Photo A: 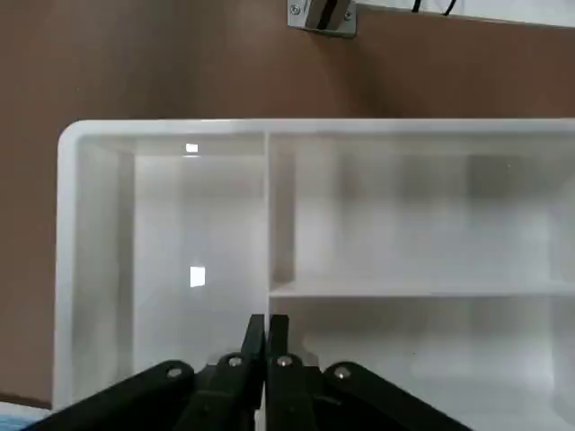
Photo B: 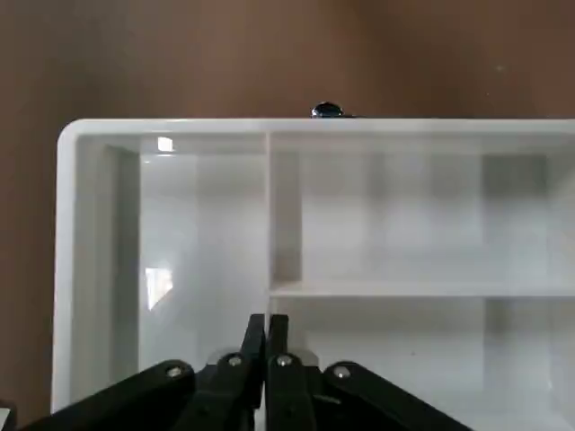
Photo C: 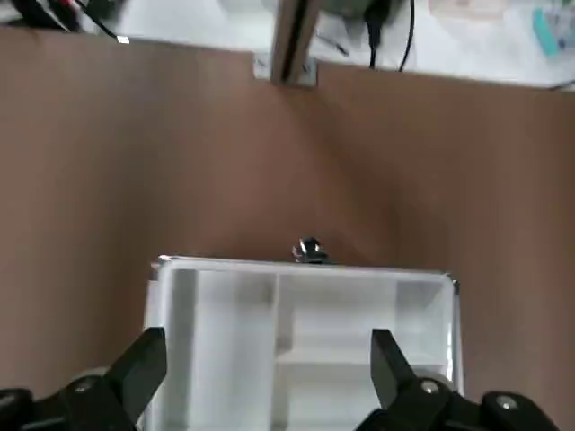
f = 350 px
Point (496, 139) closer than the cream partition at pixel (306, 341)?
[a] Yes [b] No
[b]
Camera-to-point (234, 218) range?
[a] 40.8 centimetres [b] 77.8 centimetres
[a]
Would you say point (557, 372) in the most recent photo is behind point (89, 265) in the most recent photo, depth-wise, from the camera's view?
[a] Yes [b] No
[a]
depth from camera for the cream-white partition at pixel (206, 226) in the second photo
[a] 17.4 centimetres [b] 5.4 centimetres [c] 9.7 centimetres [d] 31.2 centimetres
[a]
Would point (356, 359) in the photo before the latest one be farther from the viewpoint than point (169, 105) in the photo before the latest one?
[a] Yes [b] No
[b]
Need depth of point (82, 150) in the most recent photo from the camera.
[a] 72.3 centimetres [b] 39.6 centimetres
[b]
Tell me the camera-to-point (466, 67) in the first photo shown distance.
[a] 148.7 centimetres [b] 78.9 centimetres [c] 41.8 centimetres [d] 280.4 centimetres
[c]
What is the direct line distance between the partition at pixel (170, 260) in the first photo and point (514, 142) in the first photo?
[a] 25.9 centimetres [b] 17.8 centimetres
[b]
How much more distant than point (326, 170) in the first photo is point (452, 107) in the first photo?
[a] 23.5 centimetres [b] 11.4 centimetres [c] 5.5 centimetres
[a]
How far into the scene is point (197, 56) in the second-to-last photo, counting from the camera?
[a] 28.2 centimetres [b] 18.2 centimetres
[a]
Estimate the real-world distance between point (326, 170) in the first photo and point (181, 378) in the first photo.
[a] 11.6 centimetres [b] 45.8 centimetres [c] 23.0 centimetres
[a]
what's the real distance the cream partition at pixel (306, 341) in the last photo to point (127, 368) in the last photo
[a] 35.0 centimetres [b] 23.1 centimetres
[b]
